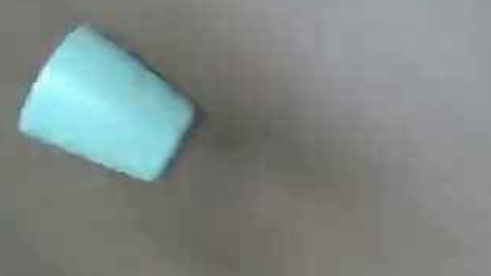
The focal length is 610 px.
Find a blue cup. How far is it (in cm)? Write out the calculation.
Pixel: (97, 103)
Opposite edges: (41, 72), (182, 143)
Size in pixels = sqrt((182 - 41)^2 + (143 - 72)^2) = 158 px
Physical size ≈ 8.9 cm
Depth = focal length * physical size / size in pixels = 610 * 8.9 / 158 = 34.4 cm
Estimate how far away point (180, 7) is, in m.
0.40
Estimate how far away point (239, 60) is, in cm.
40.0
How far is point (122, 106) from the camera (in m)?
0.35
